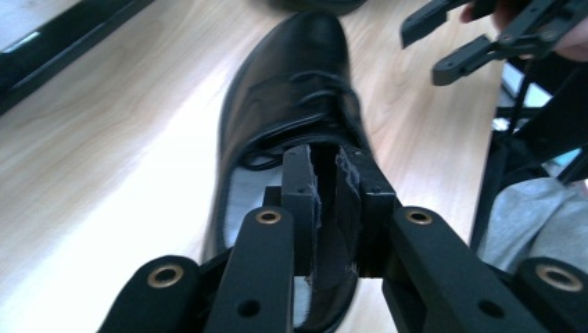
Input: Which sits in front relative to the camera, the point at column 150, row 57 or the point at column 108, row 257? Reply in plain English.
Output: For the point at column 150, row 57 versus the point at column 108, row 257, closer to the camera is the point at column 108, row 257.
Input: I want the depth gap: how far behind the point at column 433, row 271 is the point at column 473, row 43? Reply in plain English.
Output: The difference in camera distance, the point at column 473, row 43 minus the point at column 433, row 271, is 6.1 inches.
Input: What's the z-distance of the point at column 114, row 151 from the camera? Reply in plain English.
Output: The camera is separated from the point at column 114, row 151 by 8.5 inches.
